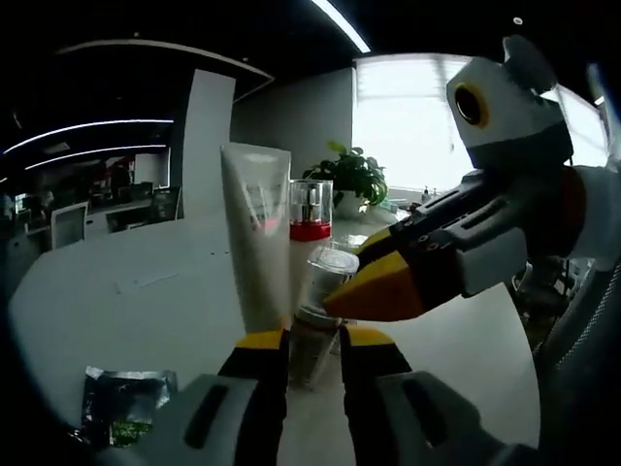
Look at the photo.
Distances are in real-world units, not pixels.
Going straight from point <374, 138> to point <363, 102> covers fifty-three centimetres.
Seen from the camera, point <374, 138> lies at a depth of two hundred twenty-one centimetres.
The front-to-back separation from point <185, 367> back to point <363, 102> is two hundred three centimetres.
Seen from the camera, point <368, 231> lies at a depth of sixty-eight centimetres.
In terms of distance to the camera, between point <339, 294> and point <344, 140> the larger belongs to point <344, 140>.
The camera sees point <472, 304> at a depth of twenty-four centimetres.
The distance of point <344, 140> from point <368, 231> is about two hundred three centimetres.
